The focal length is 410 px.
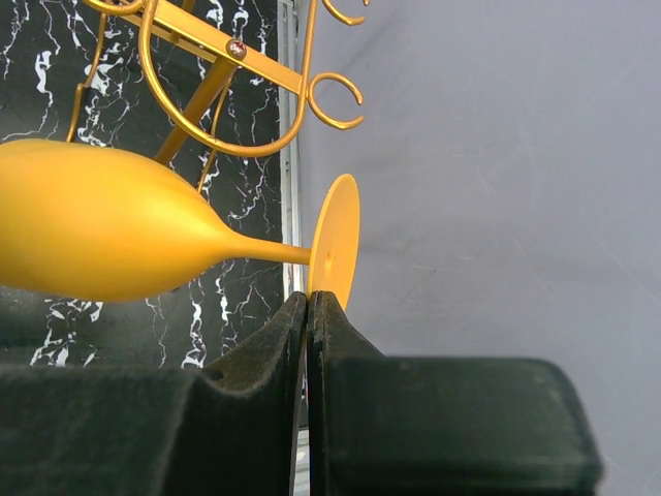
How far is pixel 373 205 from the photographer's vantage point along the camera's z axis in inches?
18.29

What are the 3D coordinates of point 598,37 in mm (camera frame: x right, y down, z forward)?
(175, -140, 263)

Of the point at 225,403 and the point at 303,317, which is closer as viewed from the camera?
the point at 225,403

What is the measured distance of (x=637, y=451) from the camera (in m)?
0.229

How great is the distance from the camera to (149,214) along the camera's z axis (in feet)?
0.568

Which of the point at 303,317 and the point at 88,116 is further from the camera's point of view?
the point at 88,116

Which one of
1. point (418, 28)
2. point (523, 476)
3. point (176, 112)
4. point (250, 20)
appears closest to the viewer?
point (523, 476)

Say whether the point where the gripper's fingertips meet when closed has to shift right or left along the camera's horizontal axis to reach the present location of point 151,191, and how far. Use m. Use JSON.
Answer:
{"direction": "left", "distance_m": 0.071}

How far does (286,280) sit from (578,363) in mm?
366

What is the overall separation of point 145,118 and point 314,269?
439mm

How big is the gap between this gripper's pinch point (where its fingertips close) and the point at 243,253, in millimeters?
48

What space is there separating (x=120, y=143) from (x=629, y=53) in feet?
1.585

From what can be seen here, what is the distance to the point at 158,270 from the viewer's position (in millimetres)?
178

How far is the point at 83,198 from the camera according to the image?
167mm

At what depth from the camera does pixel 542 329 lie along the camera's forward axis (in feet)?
0.926

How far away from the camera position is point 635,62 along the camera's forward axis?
0.243m

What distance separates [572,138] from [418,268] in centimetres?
17.3

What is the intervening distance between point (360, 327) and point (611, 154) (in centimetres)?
30.6

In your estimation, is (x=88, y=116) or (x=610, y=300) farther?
(x=88, y=116)

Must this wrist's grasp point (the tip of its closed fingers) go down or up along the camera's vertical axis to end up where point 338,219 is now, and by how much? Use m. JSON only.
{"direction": "up", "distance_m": 0.030}

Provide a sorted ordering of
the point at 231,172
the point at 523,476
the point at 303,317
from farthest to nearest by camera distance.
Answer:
1. the point at 231,172
2. the point at 303,317
3. the point at 523,476

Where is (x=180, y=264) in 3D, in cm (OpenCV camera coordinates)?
(-6.7, 0.5, 18.0)

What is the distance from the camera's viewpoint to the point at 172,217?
17.7 cm

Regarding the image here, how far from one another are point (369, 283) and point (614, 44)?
30.2cm

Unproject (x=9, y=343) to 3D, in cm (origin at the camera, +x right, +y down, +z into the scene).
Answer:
(-30.2, 8.6, 37.7)

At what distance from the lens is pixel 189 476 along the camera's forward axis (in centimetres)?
2.8

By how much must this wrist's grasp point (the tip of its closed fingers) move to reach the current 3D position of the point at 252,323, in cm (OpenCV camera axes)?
(-9.1, 7.4, 36.1)
